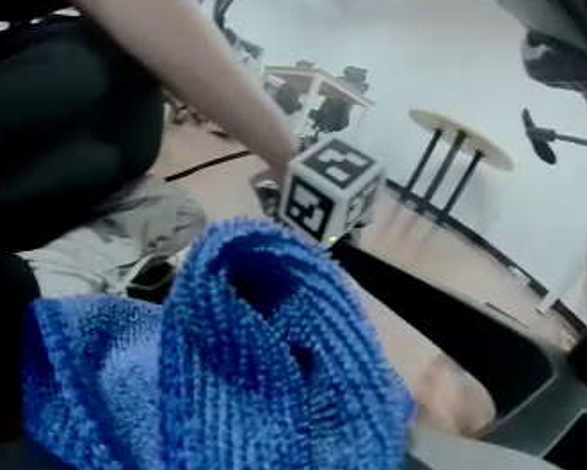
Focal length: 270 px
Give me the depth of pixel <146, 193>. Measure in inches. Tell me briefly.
Pixel <146, 193> has a depth from the camera of 9.9 inches.
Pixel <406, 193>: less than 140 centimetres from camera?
No
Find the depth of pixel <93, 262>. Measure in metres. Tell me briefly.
The depth of pixel <93, 262> is 0.175 metres.
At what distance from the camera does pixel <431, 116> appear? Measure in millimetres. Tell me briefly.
From where the picture was taken, pixel <431, 116> is about 2106 millimetres away.
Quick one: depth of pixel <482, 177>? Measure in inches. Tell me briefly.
The range from the camera to pixel <482, 177> is 88.0 inches.
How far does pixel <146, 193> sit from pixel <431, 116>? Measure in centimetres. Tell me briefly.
Pixel <431, 116> and pixel <146, 193> sit about 246.2 centimetres from each other.
